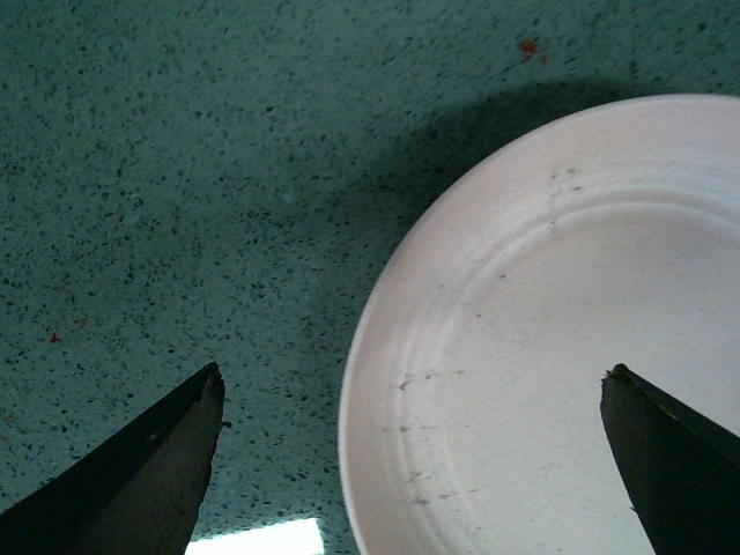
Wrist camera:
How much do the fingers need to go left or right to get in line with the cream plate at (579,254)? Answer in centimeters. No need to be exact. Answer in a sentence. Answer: Lining my fingers up with the cream plate at (579,254) takes a sideways move of 7 centimeters right.
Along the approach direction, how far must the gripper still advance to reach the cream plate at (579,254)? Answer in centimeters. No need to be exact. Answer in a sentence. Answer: The remaining forward travel before the fingers are even with the cream plate at (579,254) is 8 centimeters.
